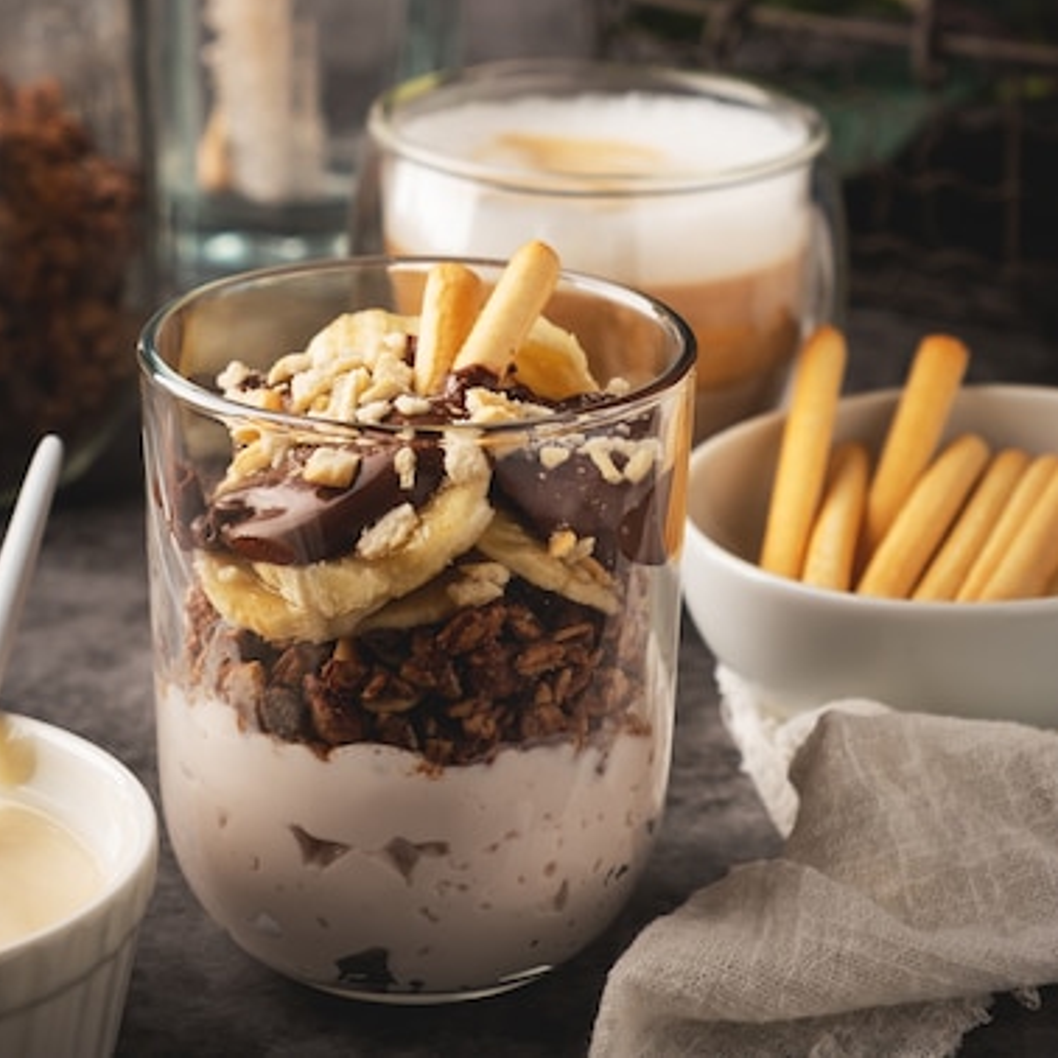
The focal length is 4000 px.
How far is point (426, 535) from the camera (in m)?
0.54
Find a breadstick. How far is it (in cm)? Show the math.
Location: (804, 452)
Edge pixels: (779, 575), (829, 326)
Size in the image = sqrt((829 - 779)^2 + (575 - 326)^2) = 254 px
True size ≈ 4.2 cm
Depth = focal length * true size / size in the image = 4000 * 4.2 / 254 = 66.1 cm
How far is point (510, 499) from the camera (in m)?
0.55
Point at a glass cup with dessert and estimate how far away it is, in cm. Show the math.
Location: (415, 611)
Edge pixels: (410, 997), (421, 264)
Size in the image = sqrt((421 - 410)^2 + (997 - 264)^2) = 733 px
True size ≈ 10.3 cm
Depth = focal length * true size / size in the image = 4000 * 10.3 / 733 = 56.2 cm
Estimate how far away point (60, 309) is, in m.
0.73
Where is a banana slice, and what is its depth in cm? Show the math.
Location: (354, 572)
Edge pixels: (228, 619), (491, 510)
Size in the image = sqrt((491 - 228)^2 + (619 - 510)^2) = 285 px
True size ≈ 3.9 cm
Depth = focal length * true size / size in the image = 4000 * 3.9 / 285 = 54.7 cm
